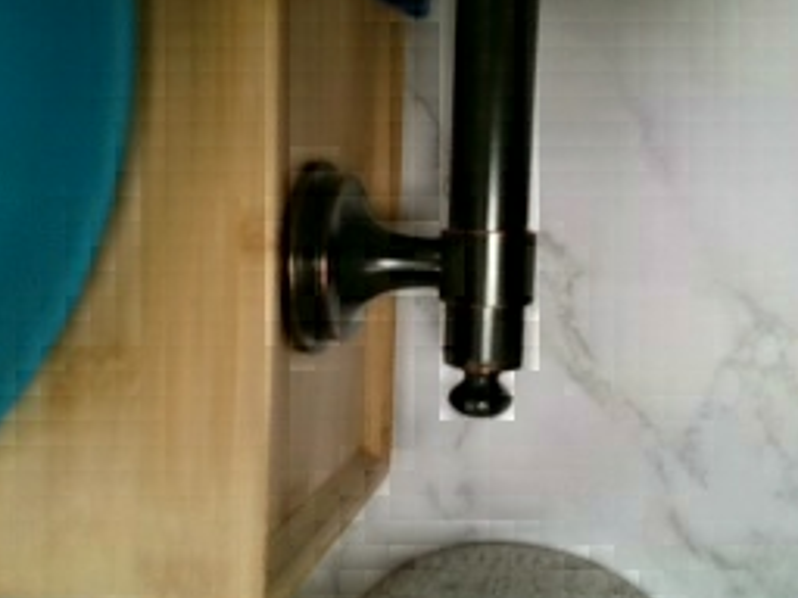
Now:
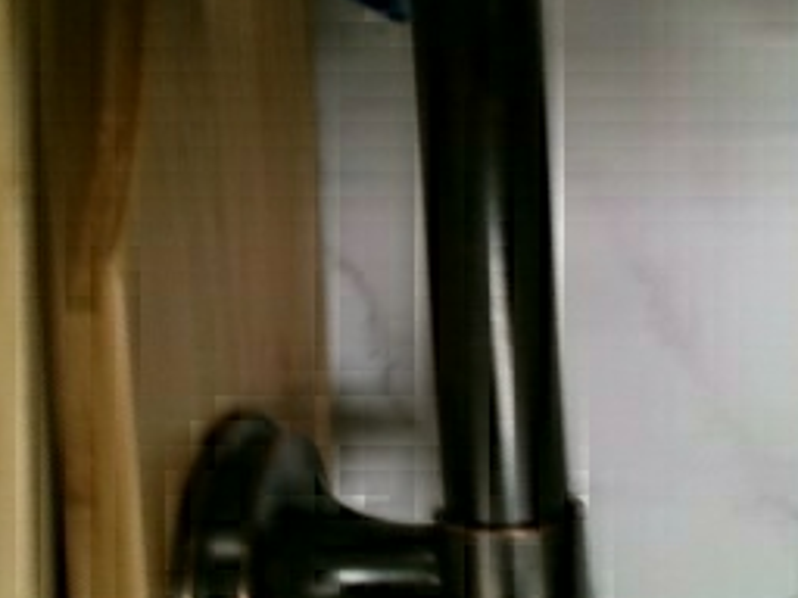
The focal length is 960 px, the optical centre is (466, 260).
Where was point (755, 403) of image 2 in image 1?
[715, 213]
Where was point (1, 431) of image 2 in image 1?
[257, 110]
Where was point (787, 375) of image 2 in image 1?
[739, 193]
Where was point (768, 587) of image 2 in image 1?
[713, 347]
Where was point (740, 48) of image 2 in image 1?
out of view
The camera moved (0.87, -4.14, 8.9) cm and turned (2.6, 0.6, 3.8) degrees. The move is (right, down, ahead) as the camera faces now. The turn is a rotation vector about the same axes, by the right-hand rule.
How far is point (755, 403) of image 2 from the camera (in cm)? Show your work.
Match in image 1: (715, 213)
Lens distortion: small
Corrected for the turn = (715, 213) rotated by (-2.6, -0.6, -3.8) degrees = (702, 241)
Shift in y = 241 - 403 = -162 px
Pixels from centre = 241 - 260 = -19 px
Depth = (focal length * move down - pixels from centre * move ahead) / shift = (960 * (-4.14) - (-19) * 8.9) / (-162) = (-3974.4 - (-169.1)) / (-162) = -3805.3 / (-162) = 23.5 cm
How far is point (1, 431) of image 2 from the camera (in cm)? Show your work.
Match in image 1: (257, 110)
Lens distortion: small
Corrected for the turn = (257, 110) rotated by (-2.6, -0.6, -3.8) degrees = (240, 168)
Shift in y = 168 - 431 = -263 px
Pixels from centre = 168 - 260 = -92 px
Depth = (focal length * move down - pixels from centre * move ahead) / shift = (960 * (-4.14) - (-92) * 8.9) / (-263) = (-3974.4 - (-818.8)) / (-263) = -3155.6 / (-263) = 12.0 cm
